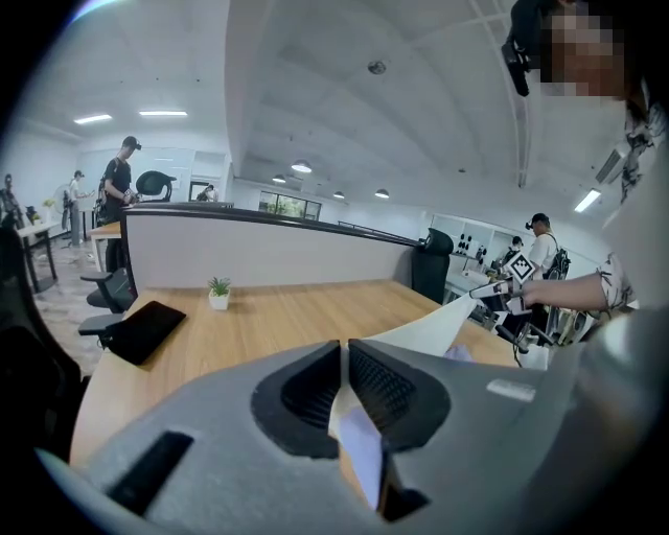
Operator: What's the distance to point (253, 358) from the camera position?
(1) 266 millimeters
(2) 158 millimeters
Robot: (1) 266 millimeters
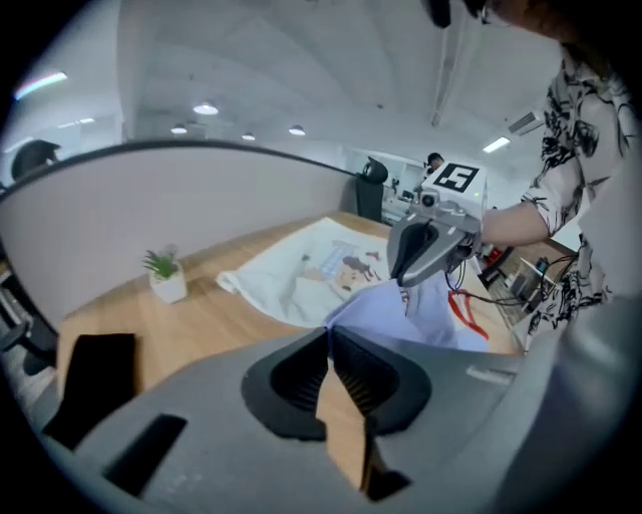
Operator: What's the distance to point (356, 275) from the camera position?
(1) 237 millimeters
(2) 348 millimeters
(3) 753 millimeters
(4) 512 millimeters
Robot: (2) 348 millimeters
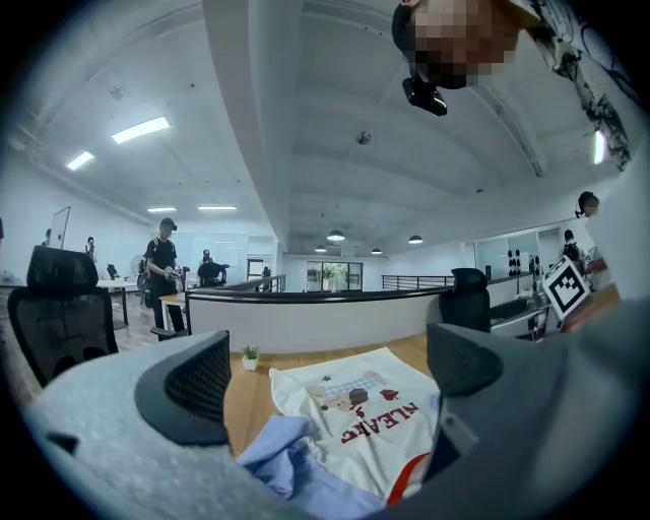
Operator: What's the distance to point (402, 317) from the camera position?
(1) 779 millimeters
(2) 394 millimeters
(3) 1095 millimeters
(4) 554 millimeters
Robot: (1) 779 millimeters
